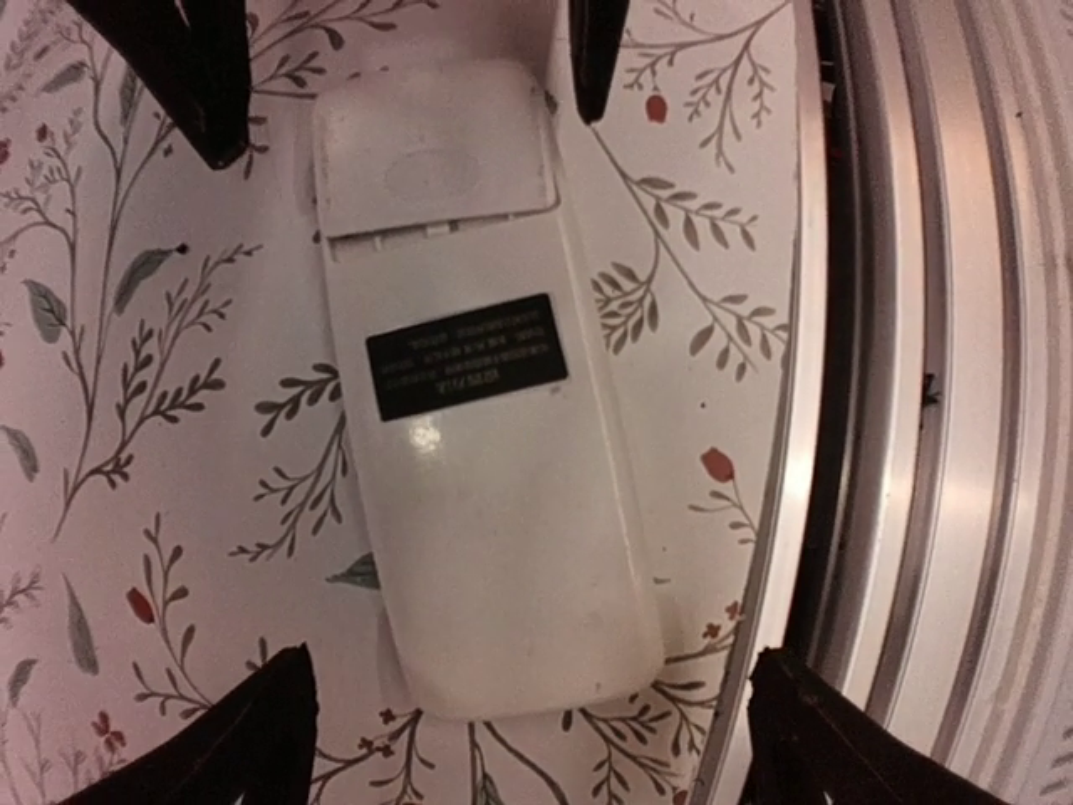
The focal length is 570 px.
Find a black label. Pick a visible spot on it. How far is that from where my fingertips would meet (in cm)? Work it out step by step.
Where the fingertips would meet: pixel (533, 683), depth ≈ 9.4 cm
Black label: pixel (493, 351), depth ≈ 10.8 cm
Ahead = object depth − fingertip depth = 10.8 − 9.4 = 1.4 cm
Right of the fingertips ≈ -0.7 cm
Down from the fingertips ≈ -6.0 cm
Total distance = √(ahead² + right² + down²) = √(1.4² + (-0.7)² + (-6.0)²) = 6.2 cm
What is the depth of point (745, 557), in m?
0.120
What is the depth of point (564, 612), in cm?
10.4
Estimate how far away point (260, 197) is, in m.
0.131
